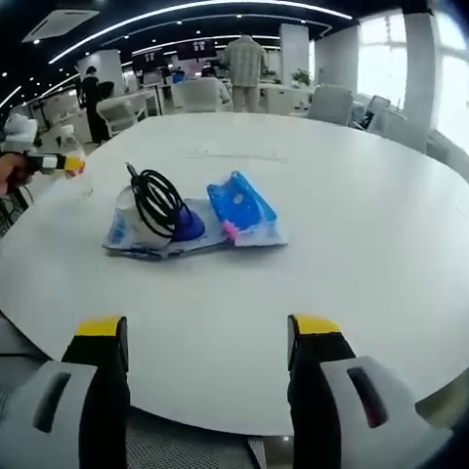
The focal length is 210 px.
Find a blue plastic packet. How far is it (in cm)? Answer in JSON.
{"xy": [248, 220], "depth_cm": 27.6}
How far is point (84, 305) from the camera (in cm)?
24.2
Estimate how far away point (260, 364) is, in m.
0.18
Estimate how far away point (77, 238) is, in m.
0.34
